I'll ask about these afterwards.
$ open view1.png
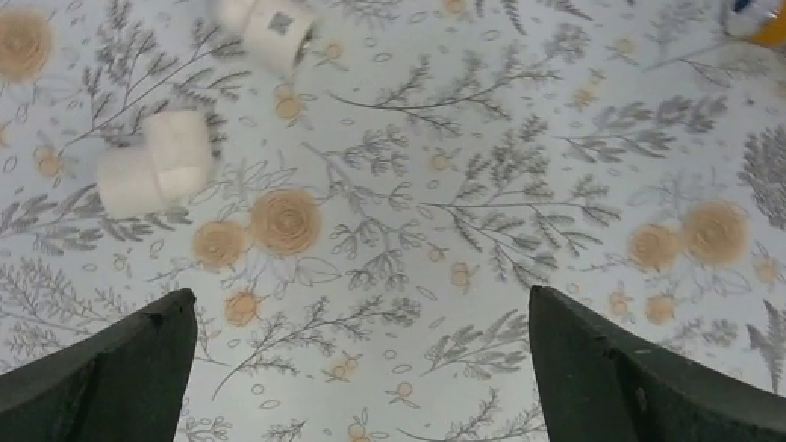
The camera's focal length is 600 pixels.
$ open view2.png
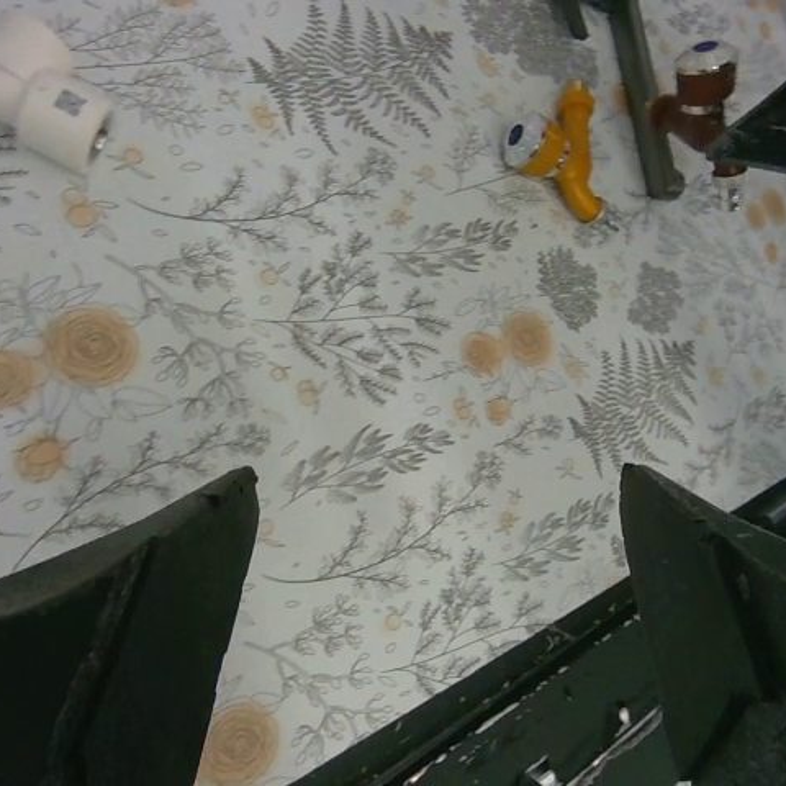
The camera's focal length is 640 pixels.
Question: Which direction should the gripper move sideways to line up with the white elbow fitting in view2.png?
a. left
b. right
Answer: a

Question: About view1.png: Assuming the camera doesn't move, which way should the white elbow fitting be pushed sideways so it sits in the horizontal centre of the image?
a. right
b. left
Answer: a

